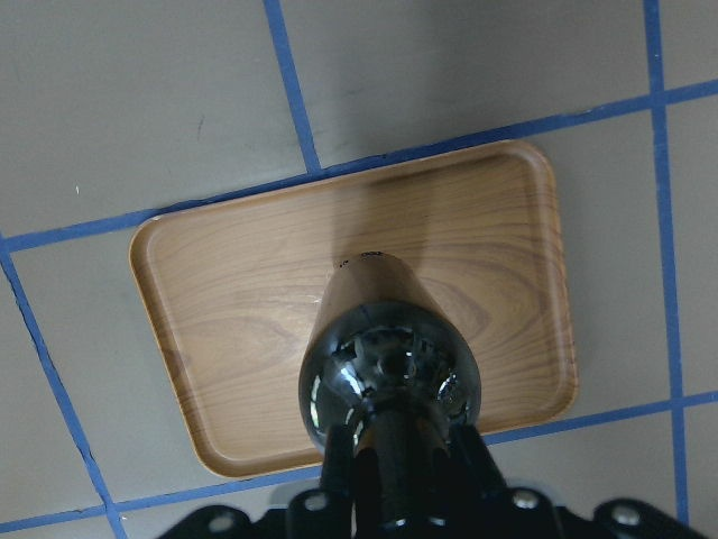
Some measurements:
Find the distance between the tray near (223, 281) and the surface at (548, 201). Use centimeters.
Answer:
24.6
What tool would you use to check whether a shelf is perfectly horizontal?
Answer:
A spirit level.
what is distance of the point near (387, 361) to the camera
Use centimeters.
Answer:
18.2
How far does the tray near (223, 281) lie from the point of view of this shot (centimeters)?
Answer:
39.3
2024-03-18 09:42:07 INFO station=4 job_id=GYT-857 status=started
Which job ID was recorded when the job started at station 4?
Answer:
The job ID recorded was GYT-857.
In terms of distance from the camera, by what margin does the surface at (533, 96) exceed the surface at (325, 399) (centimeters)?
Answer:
16.9
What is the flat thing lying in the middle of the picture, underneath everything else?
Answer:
It is a tan, wood-look tray with rounded corners and a raised rim.
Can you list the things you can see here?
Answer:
I can see a tan wood-look tray, a shiny rounded object, a dark gripper with bolts, and a grey surface with blue lines.
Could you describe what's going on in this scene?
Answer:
The camera looks down past a dark gripper at the bottom edge toward a flat surface. A shiny, rounded object sits in front of the gripper, with light glinting off it and a warm brown tone towards its far end. Behind it are a few more things resting on a pale grey background crossed by blue lines.
